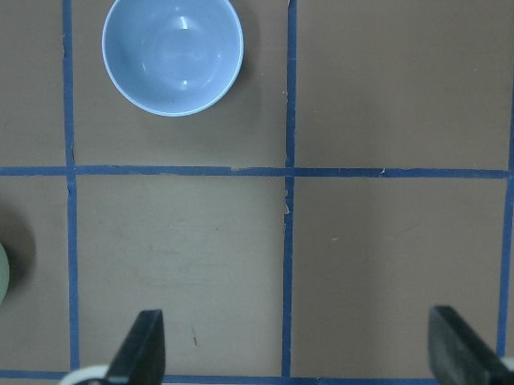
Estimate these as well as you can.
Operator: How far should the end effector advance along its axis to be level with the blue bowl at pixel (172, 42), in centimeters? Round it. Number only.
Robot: 31
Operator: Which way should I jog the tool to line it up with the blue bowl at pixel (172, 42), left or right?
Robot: left
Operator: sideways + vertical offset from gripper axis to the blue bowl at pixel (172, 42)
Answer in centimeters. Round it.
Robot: 11 to the left; 15 up
